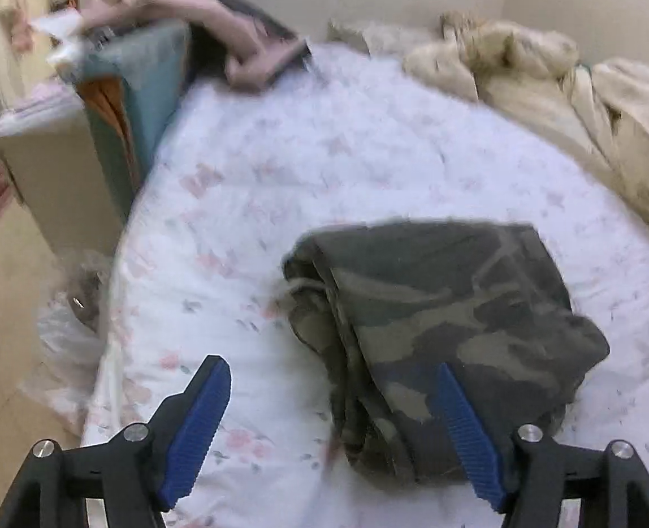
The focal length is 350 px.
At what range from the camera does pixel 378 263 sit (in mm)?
284

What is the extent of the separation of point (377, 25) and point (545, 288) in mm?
1465

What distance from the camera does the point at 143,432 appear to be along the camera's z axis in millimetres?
70

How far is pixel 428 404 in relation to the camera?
0.22 metres

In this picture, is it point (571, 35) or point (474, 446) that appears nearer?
point (474, 446)

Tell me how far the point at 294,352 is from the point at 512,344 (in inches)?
7.35

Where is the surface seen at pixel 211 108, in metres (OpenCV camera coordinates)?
(-0.241, -0.332, 0.665)

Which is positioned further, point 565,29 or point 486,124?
point 565,29

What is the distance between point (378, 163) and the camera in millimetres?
561

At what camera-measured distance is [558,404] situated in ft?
0.76

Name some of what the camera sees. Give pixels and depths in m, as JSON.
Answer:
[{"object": "white floral bedsheet", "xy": [307, 176], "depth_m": 0.520}, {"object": "camouflage pants", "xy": [443, 329], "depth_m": 0.255}]

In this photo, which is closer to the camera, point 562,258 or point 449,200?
point 562,258

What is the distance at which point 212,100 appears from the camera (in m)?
0.71

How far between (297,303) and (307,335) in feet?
0.12

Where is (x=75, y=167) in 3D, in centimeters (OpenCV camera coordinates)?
(-53.2, -20.9, 58.6)

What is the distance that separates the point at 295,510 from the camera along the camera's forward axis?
0.20m

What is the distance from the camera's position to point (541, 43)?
0.78m

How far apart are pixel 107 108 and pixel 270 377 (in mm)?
384
